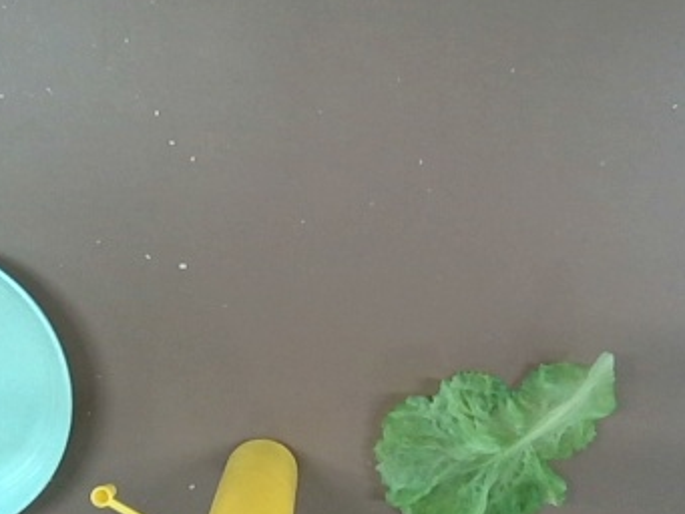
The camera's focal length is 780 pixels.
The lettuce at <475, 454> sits 48.8 centimeters from the camera.
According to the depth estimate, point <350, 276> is 49.6 centimeters from the camera.
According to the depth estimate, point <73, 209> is 50.0 centimeters from the camera.
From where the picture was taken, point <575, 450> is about 48.9 centimeters away.
